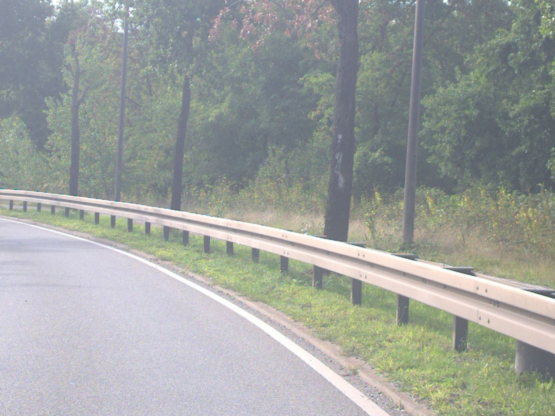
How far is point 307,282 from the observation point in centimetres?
1979

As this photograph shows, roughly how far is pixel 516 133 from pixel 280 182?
1122 cm

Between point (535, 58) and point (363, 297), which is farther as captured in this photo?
point (535, 58)

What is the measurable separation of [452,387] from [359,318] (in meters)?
4.60

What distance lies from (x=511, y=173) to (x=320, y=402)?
3527cm

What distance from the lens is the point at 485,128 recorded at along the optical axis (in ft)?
149

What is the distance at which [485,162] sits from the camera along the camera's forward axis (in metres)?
45.5

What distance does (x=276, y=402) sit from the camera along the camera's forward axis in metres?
10.4

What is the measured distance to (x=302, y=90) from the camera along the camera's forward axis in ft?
199

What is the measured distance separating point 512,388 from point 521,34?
37.2m

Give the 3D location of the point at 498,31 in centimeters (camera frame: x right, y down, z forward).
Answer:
(787, -626, 5478)

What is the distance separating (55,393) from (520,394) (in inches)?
128

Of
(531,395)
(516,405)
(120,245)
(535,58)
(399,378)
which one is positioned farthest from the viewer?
(535,58)

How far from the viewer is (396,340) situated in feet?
42.3

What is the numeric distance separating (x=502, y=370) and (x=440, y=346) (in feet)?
5.02

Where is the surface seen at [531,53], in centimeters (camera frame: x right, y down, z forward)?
(747, -449, 4521)

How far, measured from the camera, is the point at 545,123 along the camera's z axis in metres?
43.7

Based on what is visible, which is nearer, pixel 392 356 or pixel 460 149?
pixel 392 356

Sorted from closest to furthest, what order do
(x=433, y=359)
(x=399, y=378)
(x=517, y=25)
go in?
1. (x=399, y=378)
2. (x=433, y=359)
3. (x=517, y=25)

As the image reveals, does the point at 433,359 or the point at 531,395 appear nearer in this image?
the point at 531,395

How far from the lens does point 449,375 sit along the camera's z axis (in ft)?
35.1

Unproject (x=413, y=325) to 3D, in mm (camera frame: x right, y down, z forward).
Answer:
(1225, 1053, 13825)

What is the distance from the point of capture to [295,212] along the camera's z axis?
41084mm
